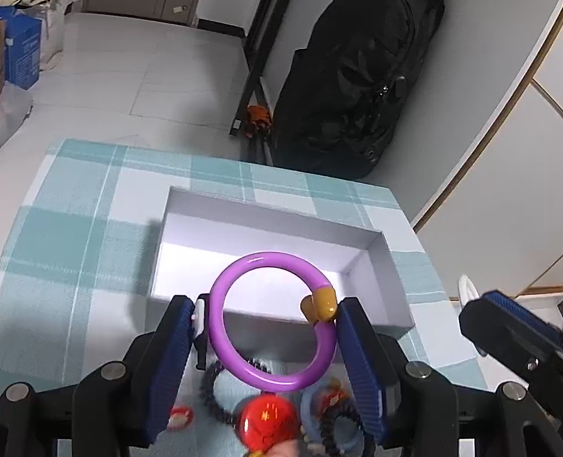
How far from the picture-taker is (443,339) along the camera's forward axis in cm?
30.9

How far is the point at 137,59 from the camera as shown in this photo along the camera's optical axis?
1.43 meters

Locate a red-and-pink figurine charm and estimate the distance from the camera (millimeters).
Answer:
[271,431], 188 millimeters

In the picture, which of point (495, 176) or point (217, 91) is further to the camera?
point (217, 91)

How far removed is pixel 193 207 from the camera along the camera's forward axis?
0.25 metres

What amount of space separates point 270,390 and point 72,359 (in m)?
0.15

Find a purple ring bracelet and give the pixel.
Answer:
[273, 321]

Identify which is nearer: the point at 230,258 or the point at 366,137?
the point at 230,258

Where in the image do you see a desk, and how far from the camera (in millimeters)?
(56, 233), 232 millimeters

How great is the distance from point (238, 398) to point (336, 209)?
0.825 feet

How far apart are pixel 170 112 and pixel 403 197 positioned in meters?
0.98

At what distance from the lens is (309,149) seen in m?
0.60

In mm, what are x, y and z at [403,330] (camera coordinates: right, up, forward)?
(88, -73, 225)

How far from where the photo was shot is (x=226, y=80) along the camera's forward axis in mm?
1570

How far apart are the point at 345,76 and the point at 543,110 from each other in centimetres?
33.5

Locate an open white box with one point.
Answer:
[265,244]

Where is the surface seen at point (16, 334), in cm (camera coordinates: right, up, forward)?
(-17.4, -7.2, 16.7)

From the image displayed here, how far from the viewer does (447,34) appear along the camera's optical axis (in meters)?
0.46

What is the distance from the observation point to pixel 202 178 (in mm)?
349

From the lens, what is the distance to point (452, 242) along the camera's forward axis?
618 millimetres

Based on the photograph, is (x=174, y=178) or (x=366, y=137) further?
(x=366, y=137)

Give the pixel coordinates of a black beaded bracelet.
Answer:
(348, 442)
